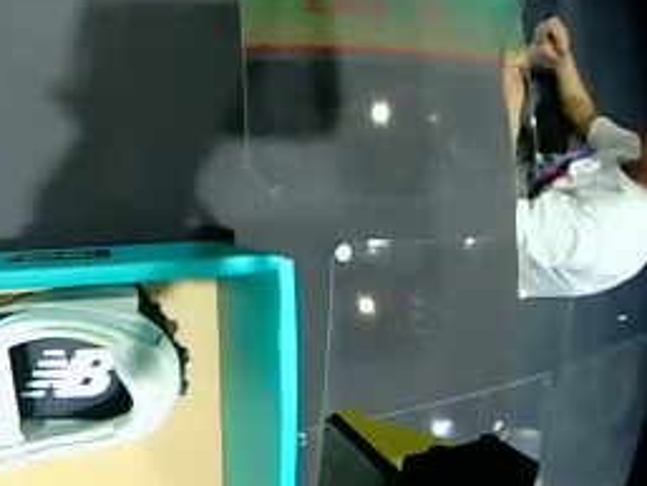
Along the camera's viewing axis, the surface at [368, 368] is 43cm out.
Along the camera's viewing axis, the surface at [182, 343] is 36cm out.
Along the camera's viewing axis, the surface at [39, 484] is 32cm out.
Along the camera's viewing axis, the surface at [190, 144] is 36cm out.
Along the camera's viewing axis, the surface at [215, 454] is 38cm out.
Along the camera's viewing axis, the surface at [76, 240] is 33cm out.
